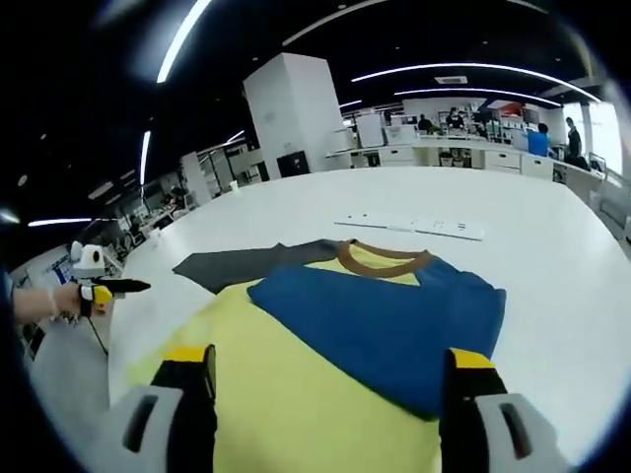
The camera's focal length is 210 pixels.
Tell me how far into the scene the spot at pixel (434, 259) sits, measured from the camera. Around 24 centimeters.
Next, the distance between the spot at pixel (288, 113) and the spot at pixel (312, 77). Around 72 centimeters.
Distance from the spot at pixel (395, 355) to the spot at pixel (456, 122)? Around 566 centimeters.
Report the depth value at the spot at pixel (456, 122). Around 358 centimeters.
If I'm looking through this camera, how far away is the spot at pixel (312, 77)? Around 216 centimeters.
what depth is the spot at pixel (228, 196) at Around 135 centimeters.
